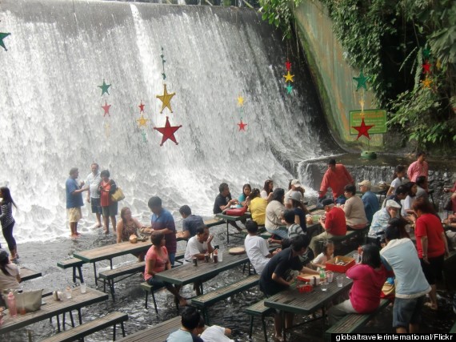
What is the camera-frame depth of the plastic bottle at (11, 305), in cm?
577.0
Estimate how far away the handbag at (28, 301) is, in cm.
587.5
